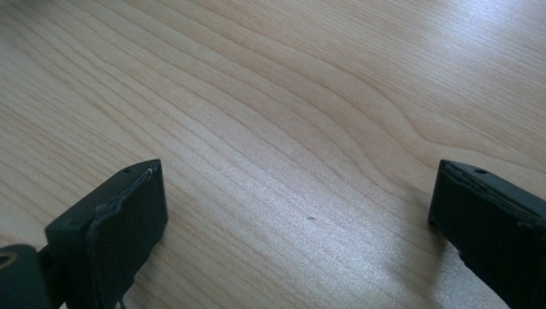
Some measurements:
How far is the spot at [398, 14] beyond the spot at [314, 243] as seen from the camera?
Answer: 5.2 cm
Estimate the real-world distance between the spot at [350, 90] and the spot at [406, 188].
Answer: 4.8 cm
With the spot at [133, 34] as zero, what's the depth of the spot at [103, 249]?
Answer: -8.5 cm
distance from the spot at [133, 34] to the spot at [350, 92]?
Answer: 11.2 cm
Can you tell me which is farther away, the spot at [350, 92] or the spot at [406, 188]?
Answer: the spot at [350, 92]
